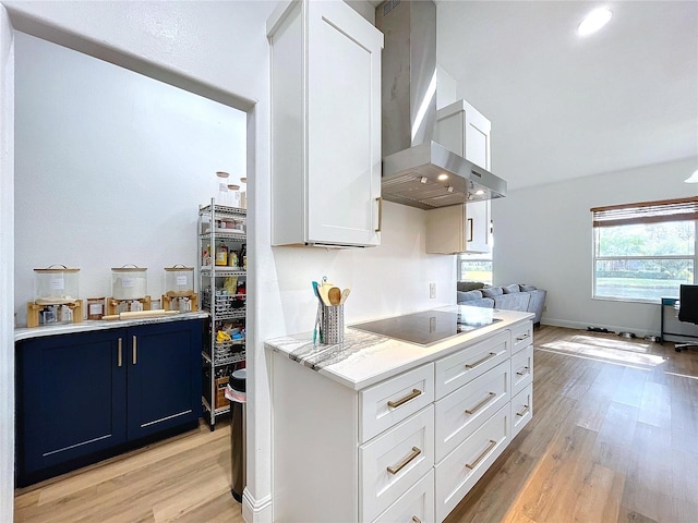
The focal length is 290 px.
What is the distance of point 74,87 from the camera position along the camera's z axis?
7.14 feet

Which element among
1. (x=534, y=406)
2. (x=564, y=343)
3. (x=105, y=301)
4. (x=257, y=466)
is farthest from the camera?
(x=564, y=343)

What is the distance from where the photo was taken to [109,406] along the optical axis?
1865mm

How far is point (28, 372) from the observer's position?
1.61 meters

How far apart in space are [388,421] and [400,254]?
128cm

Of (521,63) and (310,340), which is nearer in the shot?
(310,340)

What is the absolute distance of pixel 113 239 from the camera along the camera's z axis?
229 centimetres

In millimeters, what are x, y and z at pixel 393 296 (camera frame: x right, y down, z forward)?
(313, 251, 2084)

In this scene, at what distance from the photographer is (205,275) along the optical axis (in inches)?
102

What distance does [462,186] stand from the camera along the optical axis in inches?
71.3

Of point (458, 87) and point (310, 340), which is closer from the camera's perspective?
point (310, 340)

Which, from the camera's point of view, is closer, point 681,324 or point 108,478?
point 108,478

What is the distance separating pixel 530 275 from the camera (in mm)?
6137

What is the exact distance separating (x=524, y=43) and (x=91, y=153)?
339 centimetres

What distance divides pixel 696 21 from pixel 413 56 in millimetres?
2073

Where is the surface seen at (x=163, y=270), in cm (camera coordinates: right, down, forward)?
(-158, 8, 250)

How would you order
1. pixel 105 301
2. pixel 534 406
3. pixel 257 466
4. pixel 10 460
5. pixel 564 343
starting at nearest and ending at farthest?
pixel 10 460
pixel 257 466
pixel 105 301
pixel 534 406
pixel 564 343

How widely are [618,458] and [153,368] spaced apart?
316 centimetres

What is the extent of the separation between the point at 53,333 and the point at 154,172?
1.41 metres

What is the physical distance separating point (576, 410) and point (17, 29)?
13.1ft

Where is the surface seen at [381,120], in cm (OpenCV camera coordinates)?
(19, -83, 173)

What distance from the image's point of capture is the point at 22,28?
3.21 feet

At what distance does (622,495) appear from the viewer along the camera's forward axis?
161 centimetres
